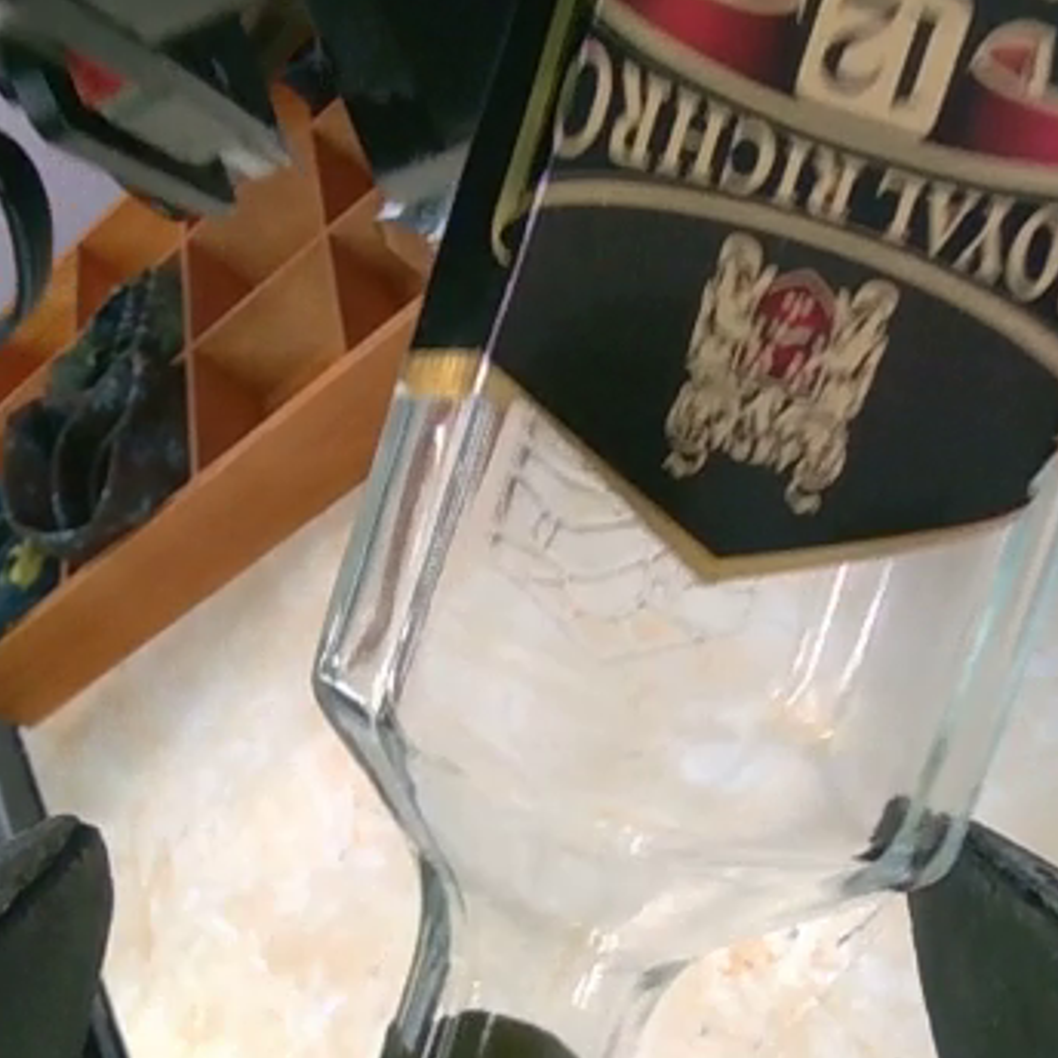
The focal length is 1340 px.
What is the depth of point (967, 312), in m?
0.115
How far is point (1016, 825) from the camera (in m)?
0.330
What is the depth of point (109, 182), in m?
0.777
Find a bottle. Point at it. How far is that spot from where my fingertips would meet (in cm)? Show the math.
Where the fingertips would meet: at (509, 845), depth ≈ 14.9 cm
Bottle: at (847, 136), depth ≈ 11.1 cm
Ahead = object depth - fingertip depth = 11.1 - 14.9 = -3.8 cm
Right of the fingertips ≈ 2.9 cm
Down from the fingertips ≈ -6.4 cm
Straight-line distance = √(ahead² + right² + down²) = √((-3.8)² + 2.9² + (-6.4)²) = 8.0 cm
